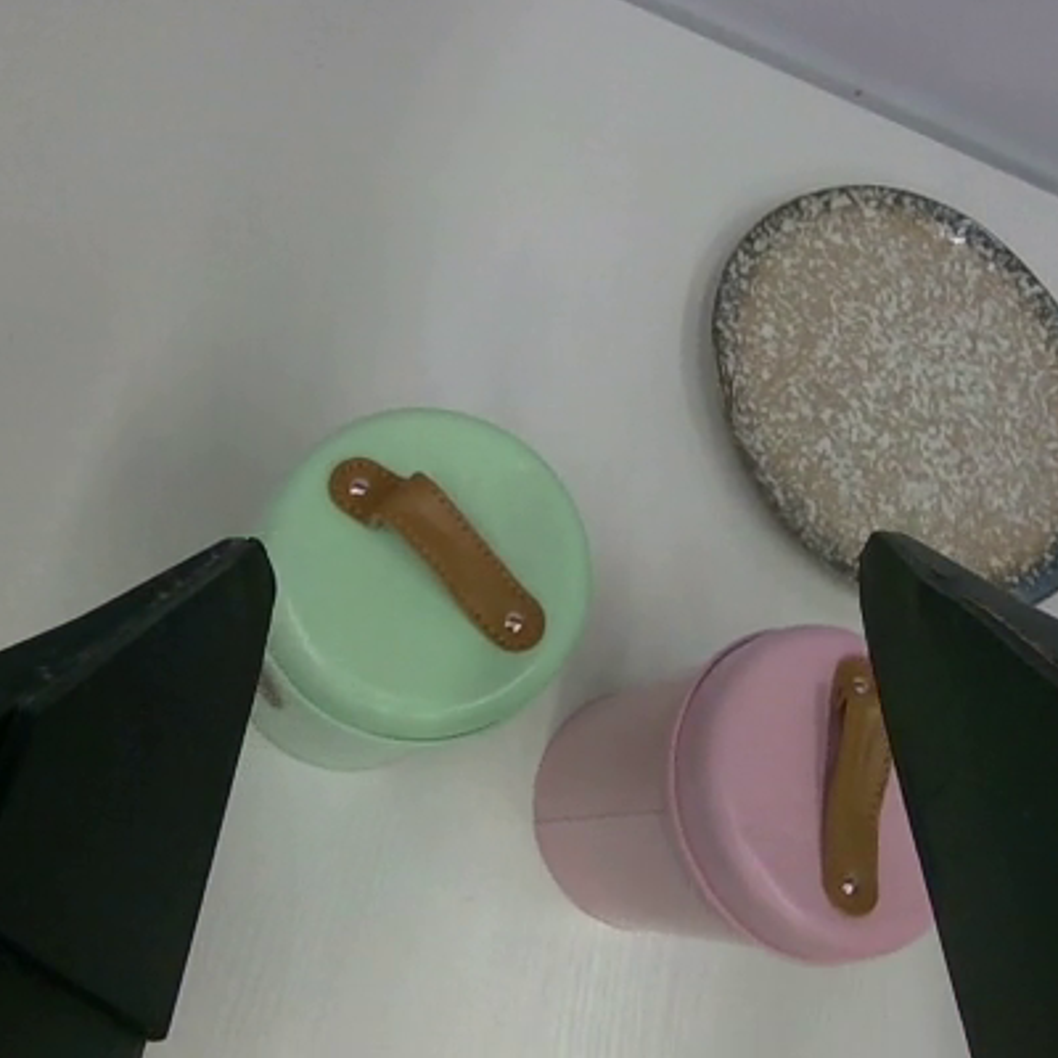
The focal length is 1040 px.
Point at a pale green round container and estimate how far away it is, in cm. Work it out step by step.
Location: (379, 673)
Opposite edges: (419, 749), (430, 411)
Apparent size = sqrt((430 - 419)**2 + (749 - 411)**2) = 338 px
Real size ~ 10.6 cm
Depth = focal length * real size / apparent size = 1040 * 10.6 / 338 = 32.6 cm
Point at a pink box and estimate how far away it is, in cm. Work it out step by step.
Location: (681, 786)
Opposite edges: (685, 679), (751, 943)
Apparent size = sqrt((751 - 685)**2 + (943 - 679)**2) = 272 px
Real size ~ 8.4 cm
Depth = focal length * real size / apparent size = 1040 * 8.4 / 272 = 32.1 cm
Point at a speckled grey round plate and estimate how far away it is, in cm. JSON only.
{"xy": [908, 387], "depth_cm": 61.6}
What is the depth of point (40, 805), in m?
0.086
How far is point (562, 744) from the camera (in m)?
0.457
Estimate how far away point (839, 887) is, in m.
0.314
